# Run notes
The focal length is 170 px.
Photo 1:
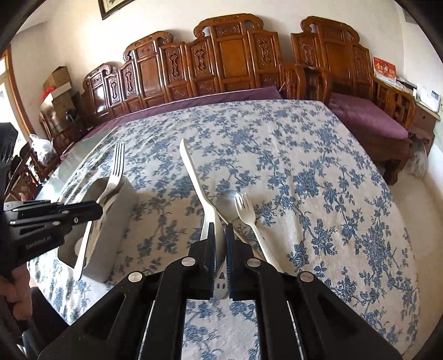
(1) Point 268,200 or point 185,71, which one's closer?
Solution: point 268,200
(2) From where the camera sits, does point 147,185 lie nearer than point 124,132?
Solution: Yes.
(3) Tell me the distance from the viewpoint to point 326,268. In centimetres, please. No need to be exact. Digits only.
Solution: 17
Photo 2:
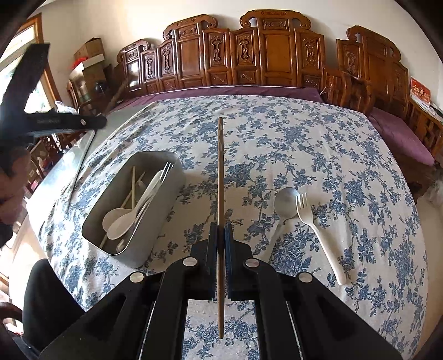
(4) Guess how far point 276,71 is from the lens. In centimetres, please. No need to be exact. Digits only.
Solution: 98
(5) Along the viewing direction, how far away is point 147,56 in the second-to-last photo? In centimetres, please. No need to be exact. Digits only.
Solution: 104
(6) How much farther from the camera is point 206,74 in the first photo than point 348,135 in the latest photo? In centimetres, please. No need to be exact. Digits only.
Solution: 72
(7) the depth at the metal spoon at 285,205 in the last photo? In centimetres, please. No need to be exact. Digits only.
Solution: 25
